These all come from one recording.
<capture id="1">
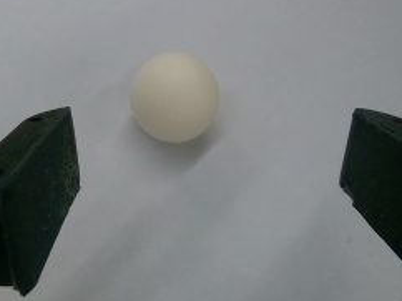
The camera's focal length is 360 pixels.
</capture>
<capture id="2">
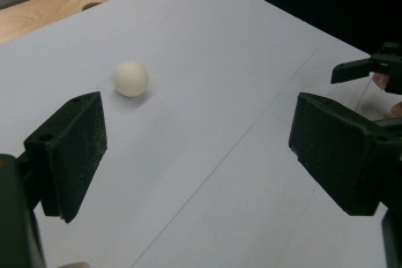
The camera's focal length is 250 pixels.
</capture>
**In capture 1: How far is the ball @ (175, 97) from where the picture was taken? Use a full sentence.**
The estimated depth of the ball @ (175, 97) from the camera is 0.146 metres.

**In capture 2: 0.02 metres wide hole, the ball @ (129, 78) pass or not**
no

